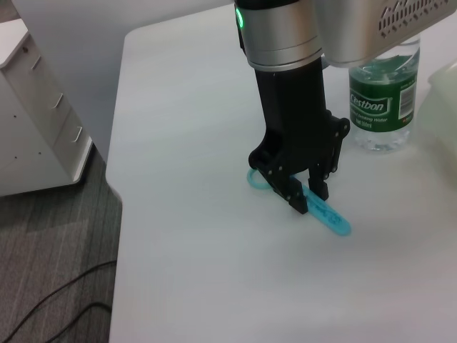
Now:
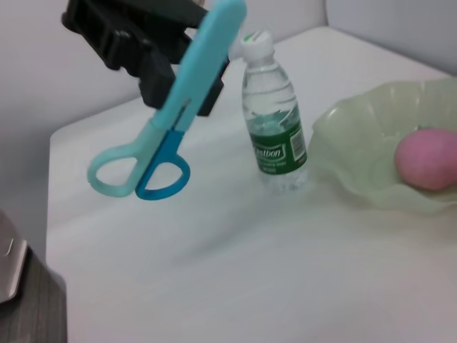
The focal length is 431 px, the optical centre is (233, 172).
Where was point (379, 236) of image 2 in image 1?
out of view
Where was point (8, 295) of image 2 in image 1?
[73, 179]
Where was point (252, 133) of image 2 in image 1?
[354, 79]
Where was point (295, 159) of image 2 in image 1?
[399, 117]
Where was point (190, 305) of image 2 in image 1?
[247, 262]
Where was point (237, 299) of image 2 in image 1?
[300, 269]
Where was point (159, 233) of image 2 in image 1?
[225, 171]
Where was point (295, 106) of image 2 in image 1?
[417, 52]
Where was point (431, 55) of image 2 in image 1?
out of view
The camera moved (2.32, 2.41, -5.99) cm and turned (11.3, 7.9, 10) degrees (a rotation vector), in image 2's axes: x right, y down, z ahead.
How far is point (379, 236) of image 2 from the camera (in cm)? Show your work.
Match in image 1: out of view, so can't triangulate
Depth by eye ~ 41.9 cm
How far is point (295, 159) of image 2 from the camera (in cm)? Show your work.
Match in image 1: (399, 117)
Lens distortion: small
Without the rotation = (399, 117) rotated by (-11.3, -7.9, -10) degrees = (328, 181)
Shift in x = 328 - 295 = 33 px
Pixels from centre = 328 - 233 = 95 px
Depth = (focal length * move right - pixels from centre * move ahead) / shift = (431 * 2.32 - 95 * (-5.99)) / 33 = (999.92 - (-569.05)) / 33 = 1568.97 / 33 = 47.5 cm
